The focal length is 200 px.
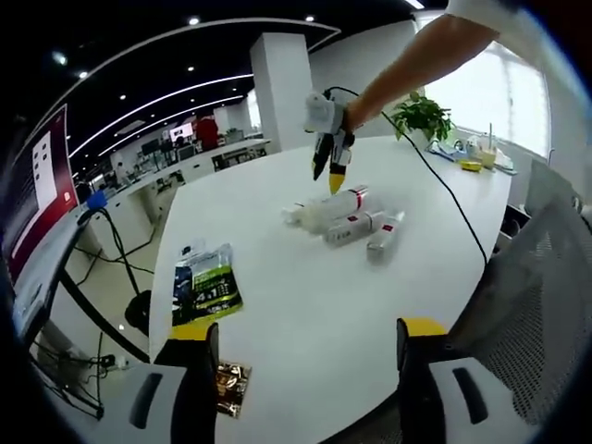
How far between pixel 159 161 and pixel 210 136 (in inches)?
68.93

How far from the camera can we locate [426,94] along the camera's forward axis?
5.427 feet

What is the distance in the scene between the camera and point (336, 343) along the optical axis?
0.576ft

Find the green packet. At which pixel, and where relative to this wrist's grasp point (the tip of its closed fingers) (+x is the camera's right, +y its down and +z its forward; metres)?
[207, 284], offset (-0.147, 0.027, 0.143)

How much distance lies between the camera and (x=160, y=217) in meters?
2.610

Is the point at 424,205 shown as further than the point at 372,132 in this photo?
No

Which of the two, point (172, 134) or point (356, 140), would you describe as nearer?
point (356, 140)

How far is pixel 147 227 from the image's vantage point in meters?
2.032

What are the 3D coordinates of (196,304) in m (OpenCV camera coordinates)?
(-0.154, 0.101, 0.234)

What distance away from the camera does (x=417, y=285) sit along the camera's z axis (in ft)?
0.708

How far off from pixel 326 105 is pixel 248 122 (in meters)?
5.816

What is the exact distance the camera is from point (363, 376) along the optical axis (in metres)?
0.139

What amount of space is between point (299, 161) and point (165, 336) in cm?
83.2

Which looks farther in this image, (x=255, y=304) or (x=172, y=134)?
(x=172, y=134)

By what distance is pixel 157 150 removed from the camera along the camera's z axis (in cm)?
359.0

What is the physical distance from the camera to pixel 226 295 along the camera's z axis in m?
0.247

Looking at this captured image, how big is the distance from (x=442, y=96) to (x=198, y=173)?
314.7cm

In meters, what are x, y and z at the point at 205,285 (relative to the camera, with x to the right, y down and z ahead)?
(-0.152, 0.079, 0.265)
